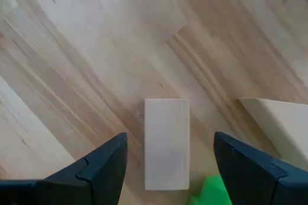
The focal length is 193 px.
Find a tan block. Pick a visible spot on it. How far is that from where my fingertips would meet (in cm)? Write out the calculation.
Where the fingertips would meet: pixel (173, 140), depth ≈ 10.9 cm
Tan block: pixel (167, 142), depth ≈ 14.6 cm
Ahead = object depth − fingertip depth = 14.6 − 10.9 = 3.7 cm
Right of the fingertips ≈ -0.1 cm
Down from the fingertips ≈ 0.8 cm
Total distance = √(ahead² + right² + down²) = √(3.7² + (-0.1)² + 0.8²) = 3.8 cm
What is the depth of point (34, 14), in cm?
13.9
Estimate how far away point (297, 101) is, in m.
0.14
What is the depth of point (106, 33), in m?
0.14
